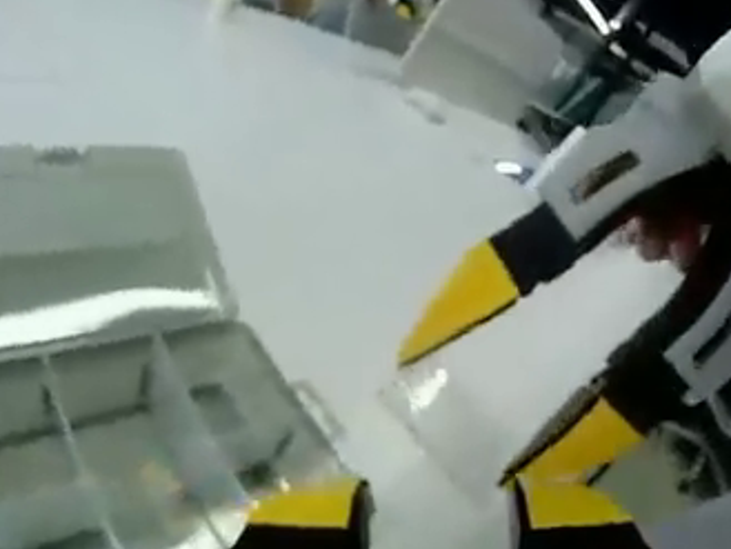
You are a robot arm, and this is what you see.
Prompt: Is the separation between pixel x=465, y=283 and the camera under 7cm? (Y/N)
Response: N

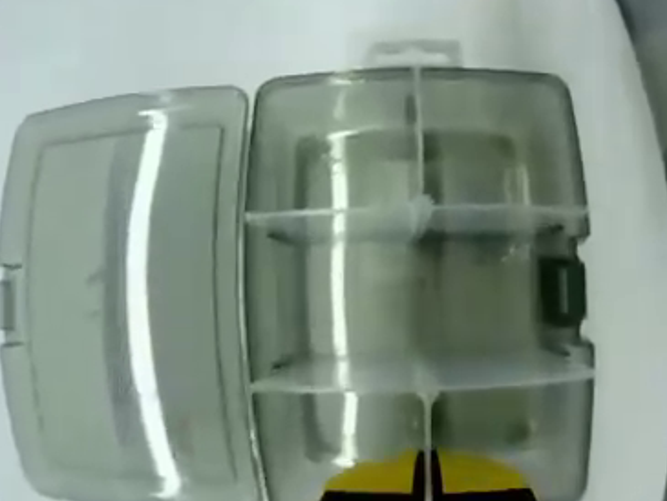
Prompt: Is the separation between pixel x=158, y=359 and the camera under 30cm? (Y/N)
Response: Y

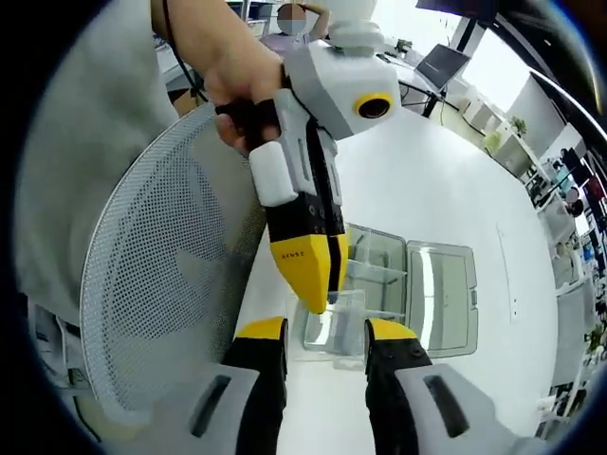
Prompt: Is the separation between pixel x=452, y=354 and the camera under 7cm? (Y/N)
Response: N

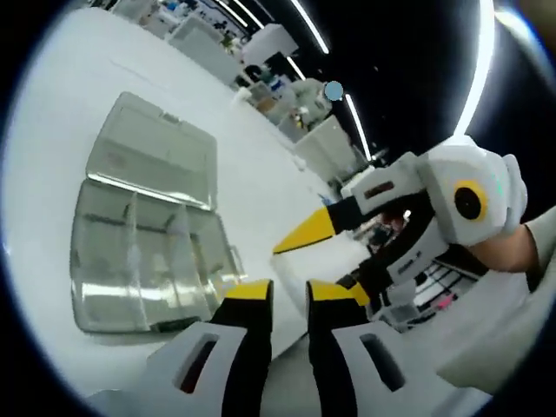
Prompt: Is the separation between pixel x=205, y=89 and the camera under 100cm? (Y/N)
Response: Y

